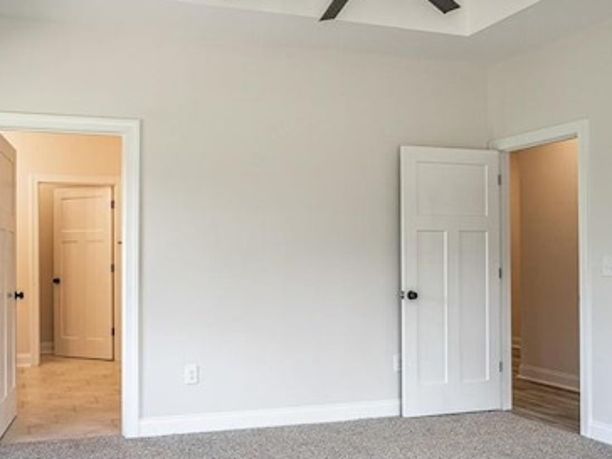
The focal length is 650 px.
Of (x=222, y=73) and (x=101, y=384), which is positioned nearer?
(x=222, y=73)

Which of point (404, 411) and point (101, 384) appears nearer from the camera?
point (404, 411)

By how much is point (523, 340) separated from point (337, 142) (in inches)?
112

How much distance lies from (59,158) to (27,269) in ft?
3.95

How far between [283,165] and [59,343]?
4102 millimetres

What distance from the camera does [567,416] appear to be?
466 centimetres

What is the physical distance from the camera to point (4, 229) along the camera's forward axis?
156 inches

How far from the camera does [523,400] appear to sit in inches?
201

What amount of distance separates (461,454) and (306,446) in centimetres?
86

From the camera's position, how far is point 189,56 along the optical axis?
4137 millimetres

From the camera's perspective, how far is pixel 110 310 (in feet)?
22.6

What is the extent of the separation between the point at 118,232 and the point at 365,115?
3.47 meters

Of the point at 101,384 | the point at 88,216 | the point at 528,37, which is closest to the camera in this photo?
the point at 528,37

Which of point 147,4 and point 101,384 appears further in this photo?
point 101,384

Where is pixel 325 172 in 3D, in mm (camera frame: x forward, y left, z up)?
(4439, -124, 386)

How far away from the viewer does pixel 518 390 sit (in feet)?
18.0

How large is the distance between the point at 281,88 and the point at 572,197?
2779 millimetres

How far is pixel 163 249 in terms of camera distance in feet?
13.2

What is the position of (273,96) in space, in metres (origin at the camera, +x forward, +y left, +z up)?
(4.34, 0.22, 0.88)

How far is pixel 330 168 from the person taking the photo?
175 inches

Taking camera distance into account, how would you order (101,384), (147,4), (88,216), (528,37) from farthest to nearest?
(88,216), (101,384), (528,37), (147,4)

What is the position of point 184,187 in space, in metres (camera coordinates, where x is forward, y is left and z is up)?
(4.08, 0.77, 0.27)

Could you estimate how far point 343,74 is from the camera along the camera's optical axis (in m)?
4.54
